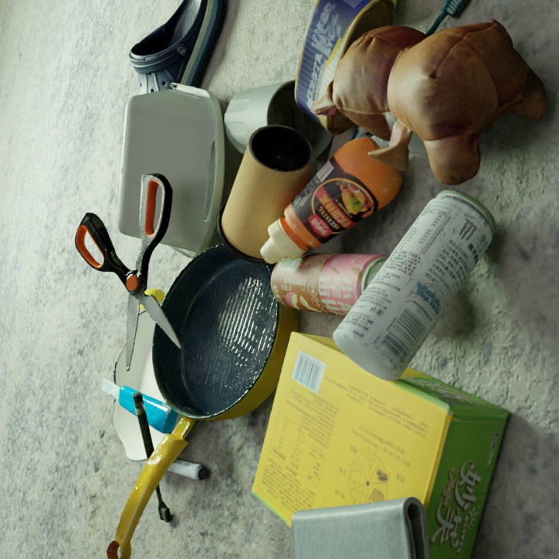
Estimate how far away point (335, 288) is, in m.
0.636
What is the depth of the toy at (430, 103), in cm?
58.0
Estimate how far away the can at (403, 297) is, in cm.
53.5
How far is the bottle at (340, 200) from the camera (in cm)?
66.1
